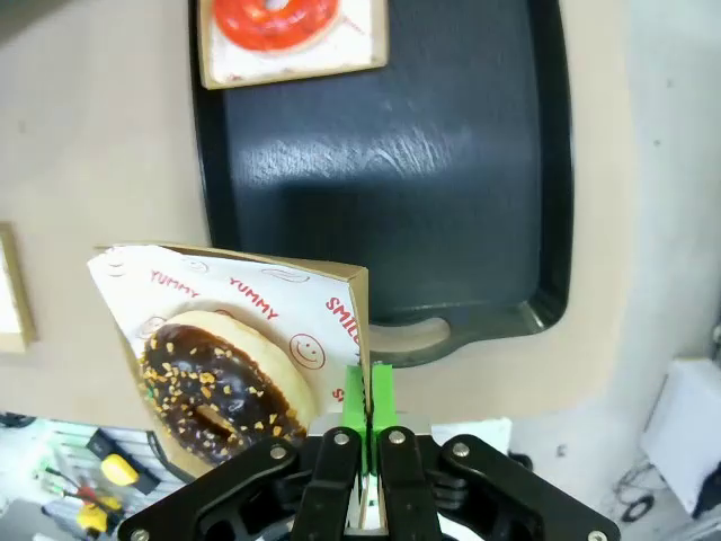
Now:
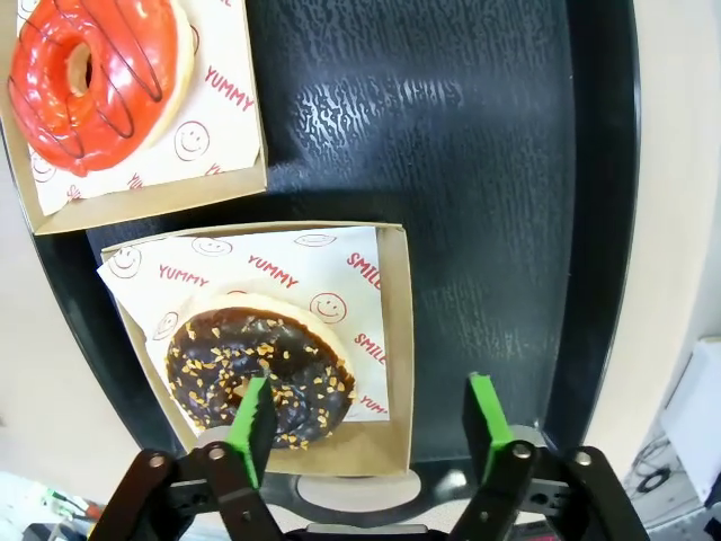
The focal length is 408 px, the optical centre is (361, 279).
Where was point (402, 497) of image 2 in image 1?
[435, 342]
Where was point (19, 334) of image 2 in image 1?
[108, 211]
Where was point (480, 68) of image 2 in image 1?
[479, 30]
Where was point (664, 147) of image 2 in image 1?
[587, 79]
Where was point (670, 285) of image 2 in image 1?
[609, 170]
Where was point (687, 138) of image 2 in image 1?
[602, 75]
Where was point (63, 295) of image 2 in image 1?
[198, 143]
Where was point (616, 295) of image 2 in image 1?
[568, 150]
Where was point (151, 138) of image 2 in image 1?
[311, 35]
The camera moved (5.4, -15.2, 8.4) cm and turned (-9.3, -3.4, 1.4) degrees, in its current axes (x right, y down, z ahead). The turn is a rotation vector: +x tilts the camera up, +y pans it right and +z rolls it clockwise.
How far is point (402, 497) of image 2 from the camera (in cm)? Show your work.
Same point in image 1: (435, 342)
Lens distortion: too large to triangulate
Estimated depth ≈ 25.0 cm
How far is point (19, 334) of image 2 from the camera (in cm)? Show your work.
Same point in image 1: (108, 211)
Lens distortion: too large to triangulate
Estimated depth ≈ 23.9 cm
